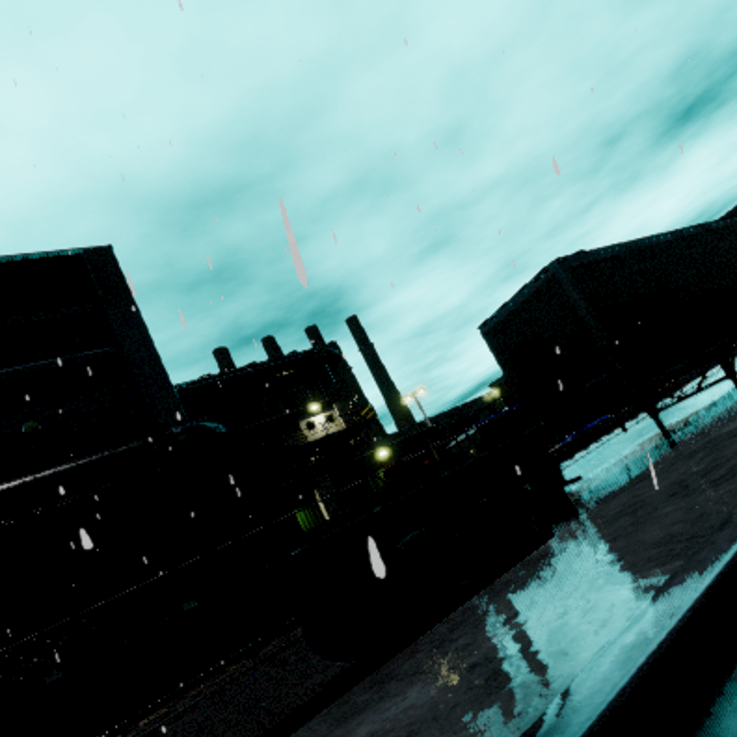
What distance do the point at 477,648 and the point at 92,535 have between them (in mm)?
13462

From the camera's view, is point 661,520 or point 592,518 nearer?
point 661,520

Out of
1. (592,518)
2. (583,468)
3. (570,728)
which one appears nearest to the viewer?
(570,728)

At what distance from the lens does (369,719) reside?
338 centimetres

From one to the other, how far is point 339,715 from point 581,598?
5.63ft

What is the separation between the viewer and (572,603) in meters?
3.24

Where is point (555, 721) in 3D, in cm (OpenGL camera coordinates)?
(65, -120, -198)

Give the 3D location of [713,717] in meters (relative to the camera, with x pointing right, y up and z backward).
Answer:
(1.15, -1.16, -1.86)

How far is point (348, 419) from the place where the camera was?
1731 inches

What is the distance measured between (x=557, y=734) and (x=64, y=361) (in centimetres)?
2242

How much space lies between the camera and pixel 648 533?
3.75 meters

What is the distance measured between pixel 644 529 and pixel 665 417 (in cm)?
1495

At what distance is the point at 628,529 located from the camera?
419 centimetres

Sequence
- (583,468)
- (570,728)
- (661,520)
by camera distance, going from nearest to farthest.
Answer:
1. (570,728)
2. (661,520)
3. (583,468)

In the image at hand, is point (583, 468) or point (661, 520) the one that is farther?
point (583, 468)

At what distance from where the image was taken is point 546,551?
204 inches

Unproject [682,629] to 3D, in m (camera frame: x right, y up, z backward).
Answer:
(1.20, -1.00, -2.13)

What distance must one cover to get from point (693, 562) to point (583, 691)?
3.25ft

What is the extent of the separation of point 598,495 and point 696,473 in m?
5.94

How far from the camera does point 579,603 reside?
3158mm

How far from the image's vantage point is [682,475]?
501cm

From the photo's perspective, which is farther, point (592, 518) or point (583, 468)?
point (583, 468)

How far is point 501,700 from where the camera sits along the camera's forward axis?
8.23ft
